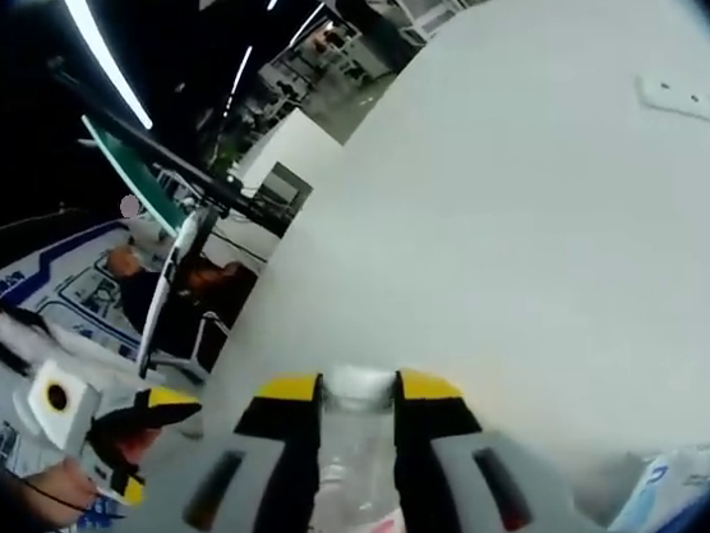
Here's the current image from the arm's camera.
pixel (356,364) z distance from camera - 19.6 cm.
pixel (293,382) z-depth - 9.6 cm.
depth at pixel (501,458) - 4.6 cm.
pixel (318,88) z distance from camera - 436.6 cm.
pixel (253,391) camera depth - 28.2 cm.
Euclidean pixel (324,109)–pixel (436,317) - 493.3 cm.
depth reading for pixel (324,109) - 416.9 cm.
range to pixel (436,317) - 16.8 cm.
